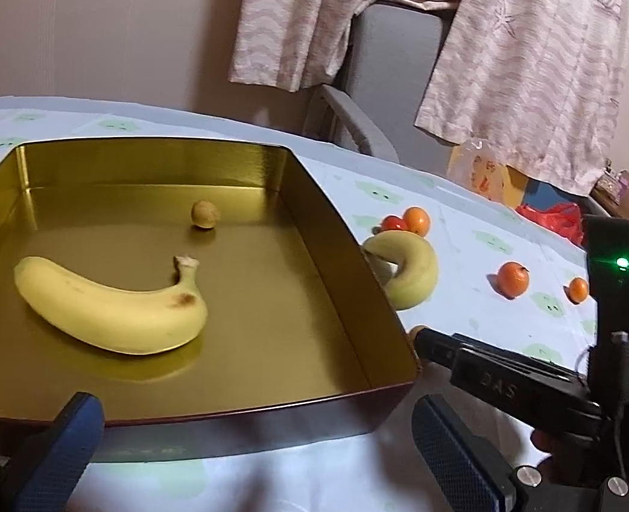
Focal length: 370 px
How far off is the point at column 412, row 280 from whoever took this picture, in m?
0.260 m or so.
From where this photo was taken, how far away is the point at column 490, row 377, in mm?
Somewhere near 151 mm.
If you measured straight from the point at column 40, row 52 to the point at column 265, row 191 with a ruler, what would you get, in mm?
1347 mm
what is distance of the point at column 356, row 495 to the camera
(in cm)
Depth: 16.8 cm.
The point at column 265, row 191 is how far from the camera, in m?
Its depth is about 0.390 m.
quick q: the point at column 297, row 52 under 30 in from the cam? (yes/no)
No
